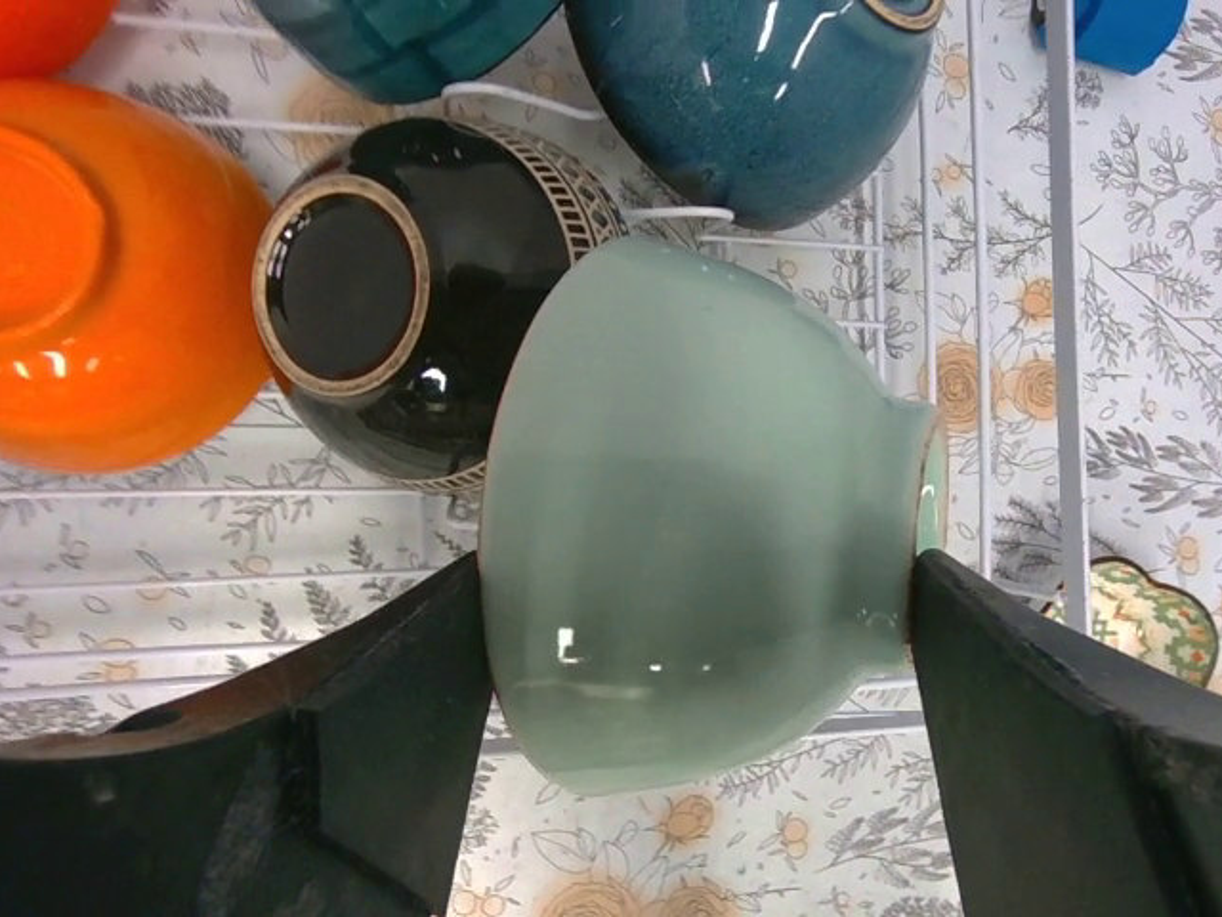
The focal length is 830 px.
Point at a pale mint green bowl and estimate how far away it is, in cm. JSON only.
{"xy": [694, 497], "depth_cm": 12.9}
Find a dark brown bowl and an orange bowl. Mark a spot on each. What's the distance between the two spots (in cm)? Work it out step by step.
Dark brown bowl: pixel (388, 287), depth ≈ 19.5 cm
Orange bowl: pixel (44, 266), depth ≈ 20.6 cm
Gap across the image ≈ 9.2 cm
Depth gap = 20.6 − 19.5 = 1.1 cm
Total distance = √(gap across the image² + depth gap²) = √(9.2² + 1.1²) = 9.3 cm
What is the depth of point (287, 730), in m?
0.074
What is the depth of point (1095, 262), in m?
0.370
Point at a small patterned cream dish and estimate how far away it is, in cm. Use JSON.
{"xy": [1144, 621], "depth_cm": 33.7}
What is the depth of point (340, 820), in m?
0.084
